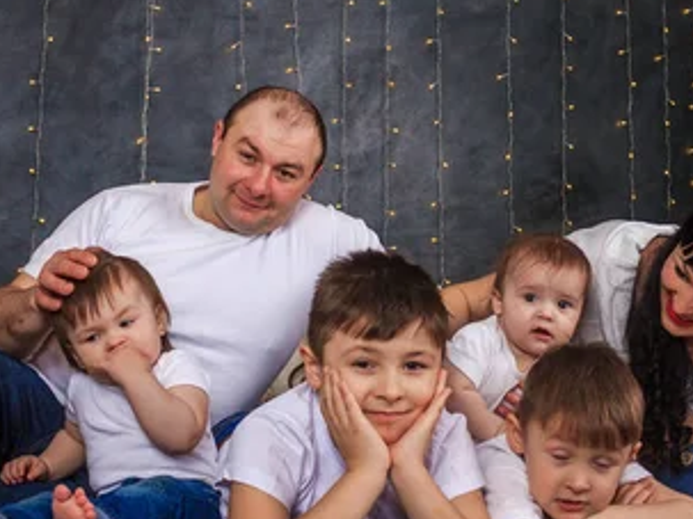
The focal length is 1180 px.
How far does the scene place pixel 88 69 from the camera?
12.2 feet

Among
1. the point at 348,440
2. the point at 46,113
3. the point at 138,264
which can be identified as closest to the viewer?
the point at 348,440

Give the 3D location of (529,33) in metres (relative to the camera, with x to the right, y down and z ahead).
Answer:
(0.63, -0.78, 4.03)

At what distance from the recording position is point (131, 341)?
198cm

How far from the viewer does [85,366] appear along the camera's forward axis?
2001 mm

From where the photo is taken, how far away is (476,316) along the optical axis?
7.75 ft

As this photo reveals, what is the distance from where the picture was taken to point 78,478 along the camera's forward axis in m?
2.09

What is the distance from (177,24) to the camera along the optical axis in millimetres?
3773

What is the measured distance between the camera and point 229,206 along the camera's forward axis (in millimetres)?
2212

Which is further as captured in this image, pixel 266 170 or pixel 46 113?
pixel 46 113

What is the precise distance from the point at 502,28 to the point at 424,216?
2.31ft

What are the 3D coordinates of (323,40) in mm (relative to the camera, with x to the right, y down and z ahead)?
(-73, -716, 3874)

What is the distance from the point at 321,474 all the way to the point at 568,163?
8.26 feet

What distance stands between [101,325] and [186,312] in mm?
232

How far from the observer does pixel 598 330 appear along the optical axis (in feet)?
7.56

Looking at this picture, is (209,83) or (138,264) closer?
(138,264)

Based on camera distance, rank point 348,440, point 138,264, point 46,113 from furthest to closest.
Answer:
point 46,113 > point 138,264 > point 348,440

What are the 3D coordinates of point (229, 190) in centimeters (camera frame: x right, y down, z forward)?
(-21, -13, 220)

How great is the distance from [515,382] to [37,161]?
2.04m

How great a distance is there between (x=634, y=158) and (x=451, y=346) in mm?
2146

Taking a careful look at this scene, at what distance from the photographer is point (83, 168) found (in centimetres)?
369

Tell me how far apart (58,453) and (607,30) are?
2730mm

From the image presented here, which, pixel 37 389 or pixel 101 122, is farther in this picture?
pixel 101 122
